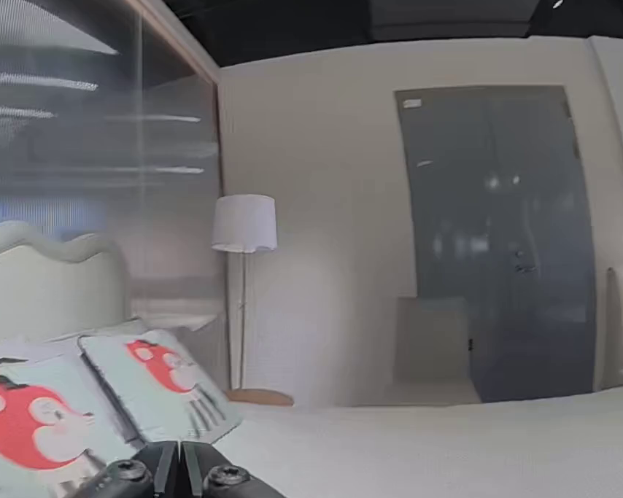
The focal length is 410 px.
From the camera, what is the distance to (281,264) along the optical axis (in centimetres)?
303.8

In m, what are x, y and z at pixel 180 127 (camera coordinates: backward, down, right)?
(-2.454, -0.781, -0.792)

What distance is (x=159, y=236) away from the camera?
6.640 ft

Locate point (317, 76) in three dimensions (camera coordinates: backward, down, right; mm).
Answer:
(-3120, -1345, 104)

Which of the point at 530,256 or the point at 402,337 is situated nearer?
the point at 402,337

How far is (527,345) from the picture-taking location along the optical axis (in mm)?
2797

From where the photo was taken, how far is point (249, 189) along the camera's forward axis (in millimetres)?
3118

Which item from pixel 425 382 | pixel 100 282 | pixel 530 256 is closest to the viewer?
pixel 100 282

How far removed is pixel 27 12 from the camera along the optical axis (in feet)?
3.65

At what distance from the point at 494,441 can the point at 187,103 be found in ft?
8.33

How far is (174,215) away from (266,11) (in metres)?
2.17

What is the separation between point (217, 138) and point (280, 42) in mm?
987

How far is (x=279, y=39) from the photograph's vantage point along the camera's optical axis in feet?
10.47

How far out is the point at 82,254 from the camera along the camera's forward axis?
1.28 metres

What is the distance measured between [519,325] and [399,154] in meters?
1.49

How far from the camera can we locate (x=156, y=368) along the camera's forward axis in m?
0.99

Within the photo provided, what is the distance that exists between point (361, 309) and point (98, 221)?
6.457ft

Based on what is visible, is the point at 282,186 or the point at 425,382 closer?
the point at 425,382

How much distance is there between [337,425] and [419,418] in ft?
0.88

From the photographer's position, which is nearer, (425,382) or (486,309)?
(425,382)

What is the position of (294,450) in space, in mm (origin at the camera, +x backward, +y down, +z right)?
(-996, 518, -22)

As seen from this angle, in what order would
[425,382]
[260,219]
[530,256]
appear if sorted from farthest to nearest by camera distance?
[530,256]
[260,219]
[425,382]

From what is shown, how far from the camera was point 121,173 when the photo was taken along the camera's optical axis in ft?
5.58
